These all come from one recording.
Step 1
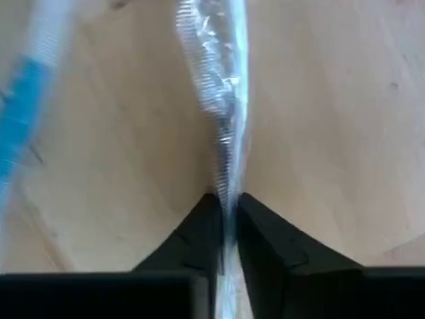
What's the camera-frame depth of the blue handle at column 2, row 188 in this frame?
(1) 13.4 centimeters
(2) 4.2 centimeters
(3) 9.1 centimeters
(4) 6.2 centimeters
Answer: (3) 9.1 centimeters
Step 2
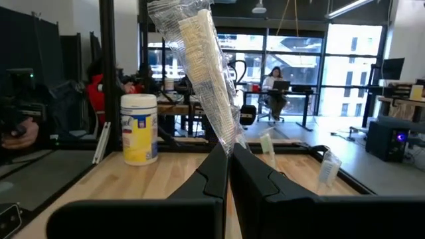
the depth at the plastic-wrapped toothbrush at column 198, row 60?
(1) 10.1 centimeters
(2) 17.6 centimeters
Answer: (1) 10.1 centimeters
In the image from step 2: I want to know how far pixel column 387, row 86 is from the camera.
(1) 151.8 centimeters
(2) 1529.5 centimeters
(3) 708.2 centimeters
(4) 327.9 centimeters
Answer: (4) 327.9 centimeters
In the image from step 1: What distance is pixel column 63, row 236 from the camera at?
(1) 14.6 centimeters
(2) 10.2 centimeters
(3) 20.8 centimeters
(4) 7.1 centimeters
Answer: (2) 10.2 centimeters
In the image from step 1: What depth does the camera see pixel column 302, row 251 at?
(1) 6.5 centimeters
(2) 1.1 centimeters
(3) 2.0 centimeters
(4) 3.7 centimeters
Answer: (1) 6.5 centimeters
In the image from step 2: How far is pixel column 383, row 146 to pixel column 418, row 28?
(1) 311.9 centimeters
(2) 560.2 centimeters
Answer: (1) 311.9 centimeters
